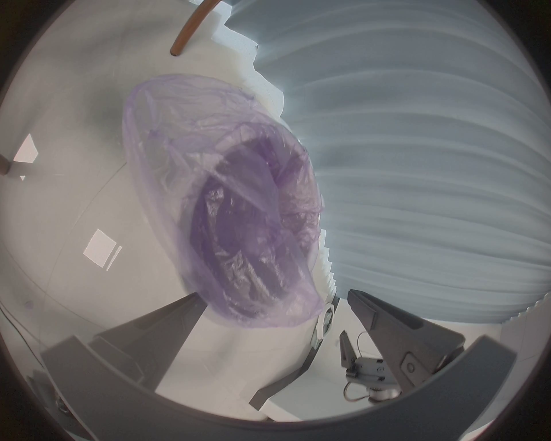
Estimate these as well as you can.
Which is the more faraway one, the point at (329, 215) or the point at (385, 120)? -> Of the point at (329, 215) and the point at (385, 120), the one with the larger depth is the point at (329, 215).
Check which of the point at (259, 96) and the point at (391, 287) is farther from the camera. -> Ranking the point at (259, 96) and the point at (391, 287) by depth, the farther comes out as the point at (391, 287).
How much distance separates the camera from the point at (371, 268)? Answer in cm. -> In this image, the depth of the point at (371, 268) is roughly 89.6 cm.
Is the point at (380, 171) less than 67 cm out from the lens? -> Yes.
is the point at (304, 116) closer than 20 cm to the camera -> No.
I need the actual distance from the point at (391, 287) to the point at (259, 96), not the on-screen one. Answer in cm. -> Taking depth into account, the point at (391, 287) and the point at (259, 96) are 148.4 cm apart.
